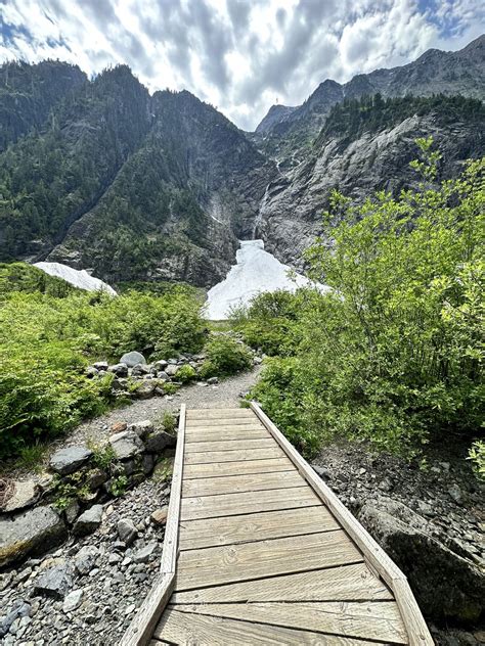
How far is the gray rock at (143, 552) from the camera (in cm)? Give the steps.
Edge pixels: (135, 563), (156, 542)
Physical size ≈ 33.0 cm
Size in the image = √((156 - 135)² + (563 - 542)²) = 30 px
Focal length ≈ 270 px
Distance = focal length × physical size / size in the image = 270 × 33.0 / 30 = 297.0 cm
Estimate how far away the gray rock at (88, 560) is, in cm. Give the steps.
Edge pixels: (86, 545), (86, 575)
Physical size ≈ 33.1 cm
Size in the image = 575 - 545 = 30 px
Distance = focal length × physical size / size in the image = 270 × 33.1 / 30 = 297.9 cm
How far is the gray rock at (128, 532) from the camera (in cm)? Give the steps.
Edge pixels: (127, 519), (127, 545)
Physical size ≈ 32.5 cm
Size in the image = 545 - 519 = 26 px
Distance = focal length × physical size / size in the image = 270 × 32.5 / 26 = 337.5 cm
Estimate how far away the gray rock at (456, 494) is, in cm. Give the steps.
Edge pixels: (450, 485), (463, 503)
Physical size ≈ 31.8 cm
Size in the image = √((463 - 450)² + (503 - 485)²) = 22 px
Distance = focal length × physical size / size in the image = 270 × 31.8 / 22 = 390.3 cm
